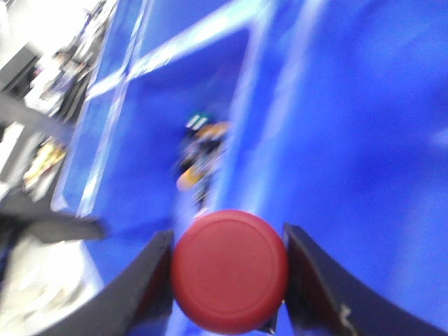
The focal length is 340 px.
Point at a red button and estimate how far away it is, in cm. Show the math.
Position in the image: (229, 266)
Edges: (171, 271), (287, 271)
Size in the image = 287 - 171 = 116 px
Real size ≈ 3.3 cm
Depth = focal length * real size / size in the image = 340 * 3.3 / 116 = 9.7 cm
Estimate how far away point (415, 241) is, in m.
0.274
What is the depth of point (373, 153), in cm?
24.6
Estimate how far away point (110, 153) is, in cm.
61.2
